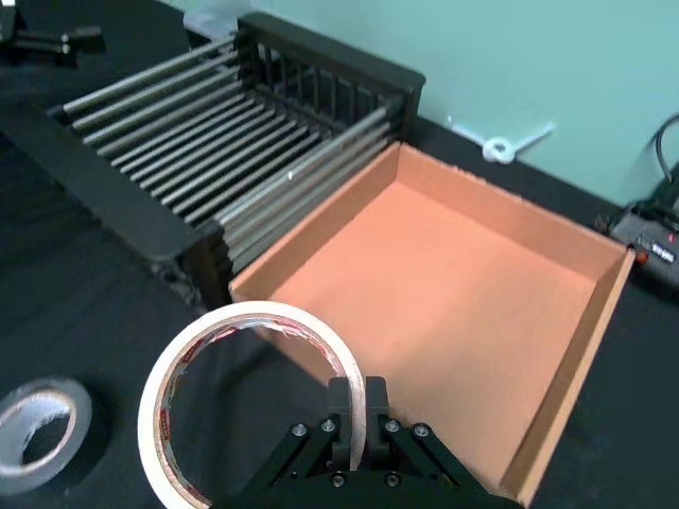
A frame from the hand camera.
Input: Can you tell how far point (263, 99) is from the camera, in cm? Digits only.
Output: 45.7
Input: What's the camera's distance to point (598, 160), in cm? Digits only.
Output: 36.0
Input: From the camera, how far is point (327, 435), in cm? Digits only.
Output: 14.8
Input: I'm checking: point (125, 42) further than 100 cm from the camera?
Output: No
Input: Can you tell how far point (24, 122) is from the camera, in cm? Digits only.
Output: 29.8
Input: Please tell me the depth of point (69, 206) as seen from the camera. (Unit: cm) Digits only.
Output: 36.4
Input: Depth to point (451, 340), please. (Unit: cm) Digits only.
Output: 28.2
